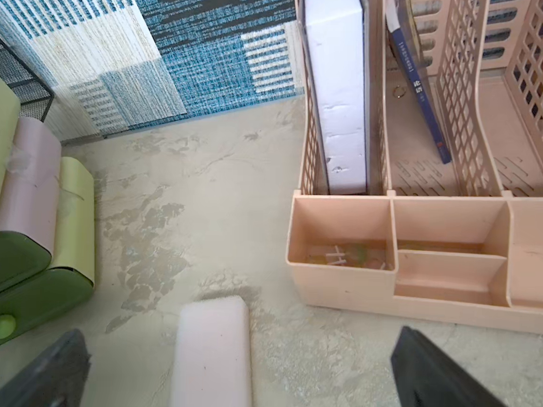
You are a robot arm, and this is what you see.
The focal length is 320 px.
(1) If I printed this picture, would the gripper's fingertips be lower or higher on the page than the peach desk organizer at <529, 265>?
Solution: In the picture, the gripper's fingertips appear lower than the peach desk organizer at <529, 265>.
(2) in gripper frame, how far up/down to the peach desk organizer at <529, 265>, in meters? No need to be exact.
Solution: Shift 0.10 meters down.
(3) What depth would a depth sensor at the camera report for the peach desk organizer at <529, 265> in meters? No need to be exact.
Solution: It's 0.27 meters away.
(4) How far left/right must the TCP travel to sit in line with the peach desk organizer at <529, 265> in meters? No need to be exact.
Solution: It comes to 0.24 meters right.
